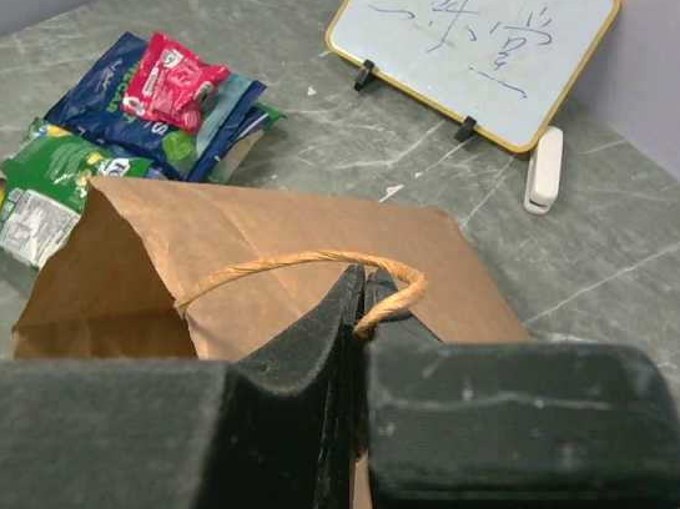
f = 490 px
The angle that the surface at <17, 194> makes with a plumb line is 75°.
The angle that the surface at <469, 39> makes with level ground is 32°.
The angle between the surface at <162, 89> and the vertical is 47°.
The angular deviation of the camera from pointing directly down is 25°.
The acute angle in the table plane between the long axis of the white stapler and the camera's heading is 18°.
